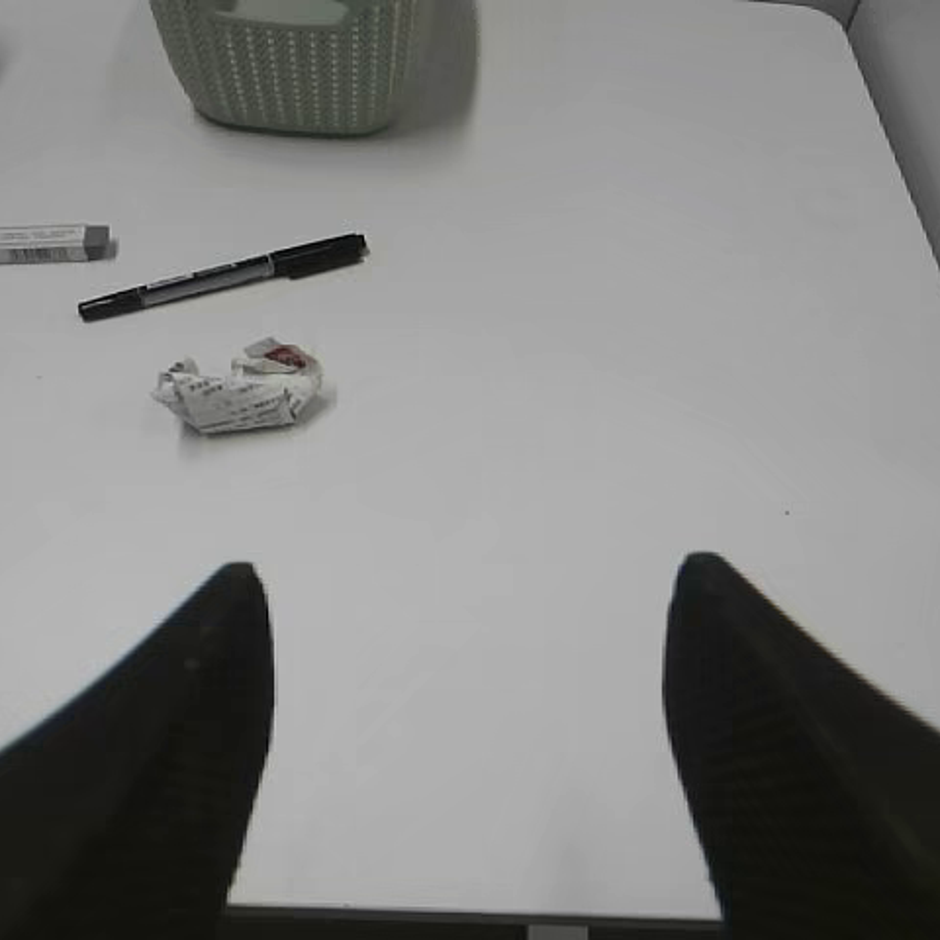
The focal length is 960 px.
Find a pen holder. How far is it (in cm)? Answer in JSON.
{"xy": [300, 67], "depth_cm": 49.4}
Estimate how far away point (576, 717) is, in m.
0.35
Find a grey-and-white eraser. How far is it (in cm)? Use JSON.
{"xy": [14, 243], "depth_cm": 45.5}
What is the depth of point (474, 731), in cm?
34.2
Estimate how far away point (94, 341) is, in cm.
43.6
